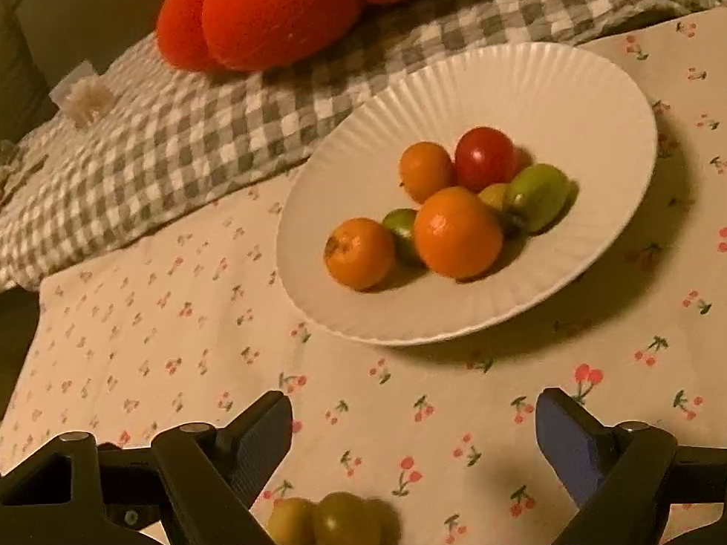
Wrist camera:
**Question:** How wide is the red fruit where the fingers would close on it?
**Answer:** around 3.4 centimetres

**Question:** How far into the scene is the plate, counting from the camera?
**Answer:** around 27.2 centimetres

